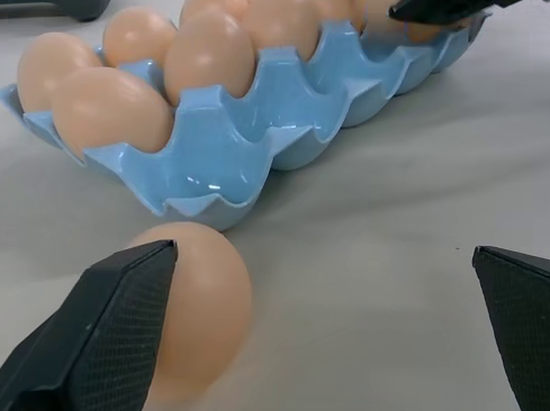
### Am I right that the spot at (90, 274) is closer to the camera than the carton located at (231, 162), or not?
yes

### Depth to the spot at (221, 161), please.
17.2 cm

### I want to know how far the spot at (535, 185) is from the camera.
17.2 cm

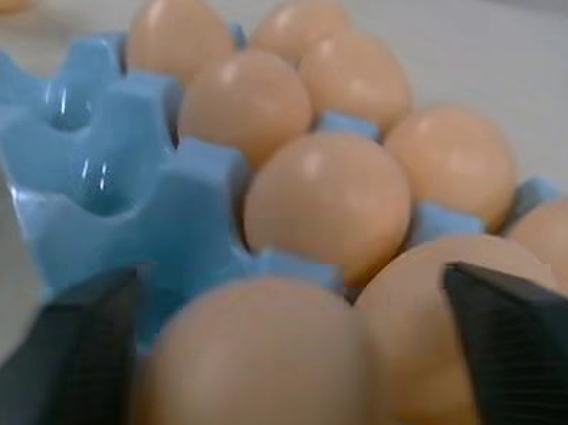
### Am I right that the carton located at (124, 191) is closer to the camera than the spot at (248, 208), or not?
no

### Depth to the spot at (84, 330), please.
7.3 cm

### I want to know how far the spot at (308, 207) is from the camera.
13.4 cm

